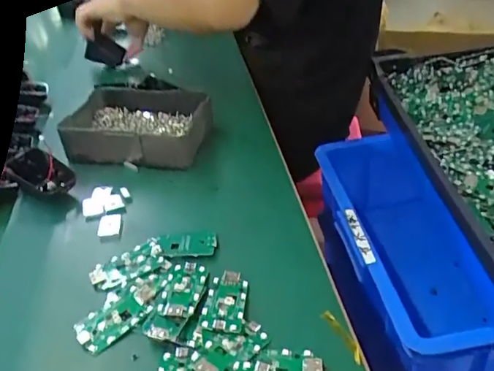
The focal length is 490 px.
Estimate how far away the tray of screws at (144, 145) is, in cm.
60.8
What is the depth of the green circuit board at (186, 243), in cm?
45.0
